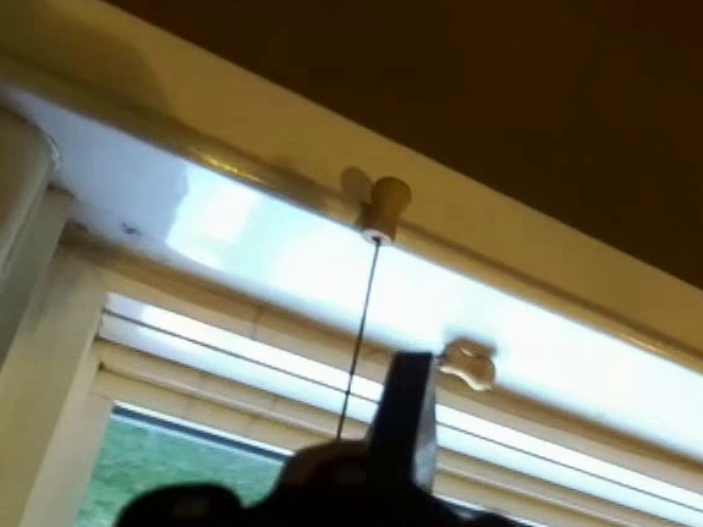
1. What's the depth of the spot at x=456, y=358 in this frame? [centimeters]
About 50.3cm.
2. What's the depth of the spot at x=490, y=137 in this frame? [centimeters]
About 54.4cm.
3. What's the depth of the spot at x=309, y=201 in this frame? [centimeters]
About 41.5cm.
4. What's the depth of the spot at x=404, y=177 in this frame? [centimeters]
About 45.3cm.
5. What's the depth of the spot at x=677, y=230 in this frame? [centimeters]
About 58.8cm.
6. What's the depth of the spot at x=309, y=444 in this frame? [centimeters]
About 53.5cm.
